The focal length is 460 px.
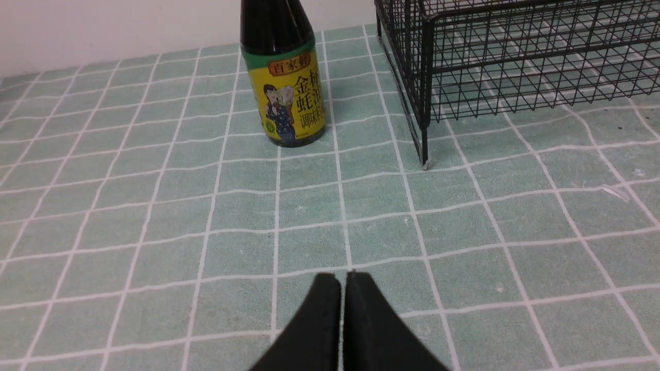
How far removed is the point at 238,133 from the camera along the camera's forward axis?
0.410 m

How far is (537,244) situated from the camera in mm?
284

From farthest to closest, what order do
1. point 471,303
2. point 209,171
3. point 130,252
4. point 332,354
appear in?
point 209,171
point 130,252
point 471,303
point 332,354

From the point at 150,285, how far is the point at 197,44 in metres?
0.349

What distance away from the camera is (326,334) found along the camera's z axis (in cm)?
8.5

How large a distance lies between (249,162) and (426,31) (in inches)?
6.87

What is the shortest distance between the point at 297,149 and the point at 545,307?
8.60 inches

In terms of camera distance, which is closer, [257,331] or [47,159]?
[257,331]

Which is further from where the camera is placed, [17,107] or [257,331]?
[17,107]

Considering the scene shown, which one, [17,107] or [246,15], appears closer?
[246,15]

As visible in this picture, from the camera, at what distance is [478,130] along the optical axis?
377mm

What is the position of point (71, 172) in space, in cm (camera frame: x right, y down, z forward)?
(-21.7, -1.5, 39.0)

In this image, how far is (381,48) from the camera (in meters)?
0.506

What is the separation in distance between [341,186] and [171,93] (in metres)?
0.238

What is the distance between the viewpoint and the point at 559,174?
0.327 meters

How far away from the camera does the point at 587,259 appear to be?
0.271 m

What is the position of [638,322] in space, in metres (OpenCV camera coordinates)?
(0.157, 0.067, 0.239)

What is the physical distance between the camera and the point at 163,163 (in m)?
0.388

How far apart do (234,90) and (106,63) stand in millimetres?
188

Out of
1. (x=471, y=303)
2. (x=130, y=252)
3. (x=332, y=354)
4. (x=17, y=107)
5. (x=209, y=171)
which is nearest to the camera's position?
(x=332, y=354)

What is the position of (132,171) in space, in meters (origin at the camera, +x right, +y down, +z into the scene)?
(-0.164, -0.016, 0.384)

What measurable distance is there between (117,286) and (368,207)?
0.555 feet

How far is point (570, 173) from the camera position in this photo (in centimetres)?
32.8
